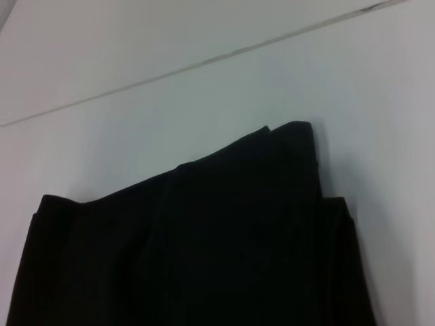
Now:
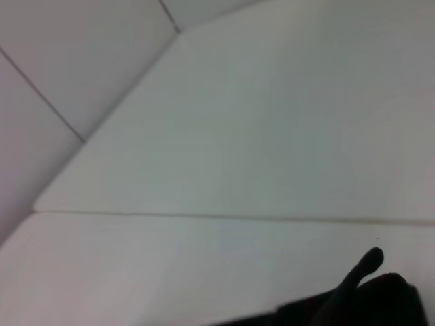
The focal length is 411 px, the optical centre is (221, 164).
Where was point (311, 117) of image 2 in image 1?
out of view
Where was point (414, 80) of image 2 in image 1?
out of view
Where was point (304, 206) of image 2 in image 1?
[183, 57]
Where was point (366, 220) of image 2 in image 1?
[234, 51]
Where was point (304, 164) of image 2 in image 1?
[182, 17]
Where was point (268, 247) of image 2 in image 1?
[153, 104]
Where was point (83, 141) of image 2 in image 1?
out of view
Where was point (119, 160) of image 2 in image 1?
[16, 70]
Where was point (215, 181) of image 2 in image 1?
[104, 60]
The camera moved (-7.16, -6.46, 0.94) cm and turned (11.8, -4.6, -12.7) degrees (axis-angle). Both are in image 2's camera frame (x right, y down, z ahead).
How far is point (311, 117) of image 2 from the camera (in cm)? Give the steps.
In image 1: out of view, so can't triangulate
Estimated depth ≈ 51.1 cm
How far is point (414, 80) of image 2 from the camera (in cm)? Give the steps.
In image 1: out of view, so can't triangulate
Estimated depth ≈ 46.6 cm
